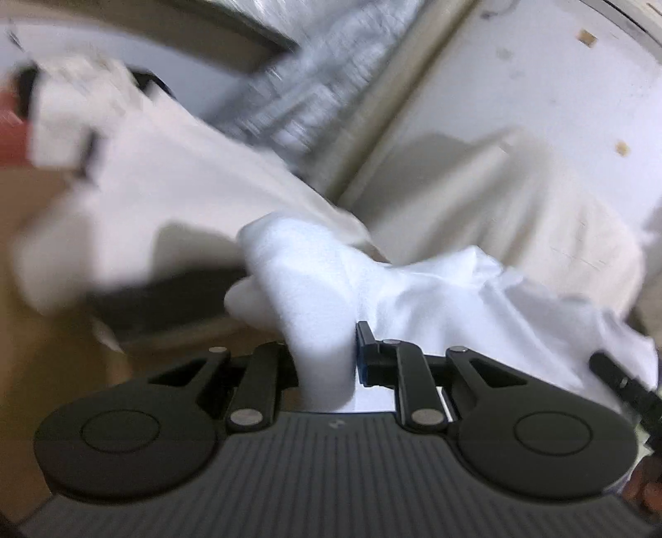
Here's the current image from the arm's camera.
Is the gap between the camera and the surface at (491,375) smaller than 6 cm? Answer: No
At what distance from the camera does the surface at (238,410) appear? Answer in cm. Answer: About 6.5 cm
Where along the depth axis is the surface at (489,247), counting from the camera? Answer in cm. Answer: About 72.3 cm
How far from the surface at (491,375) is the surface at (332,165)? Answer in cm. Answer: About 107.0 cm
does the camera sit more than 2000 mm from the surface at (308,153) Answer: No
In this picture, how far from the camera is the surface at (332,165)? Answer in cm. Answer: About 106.8 cm
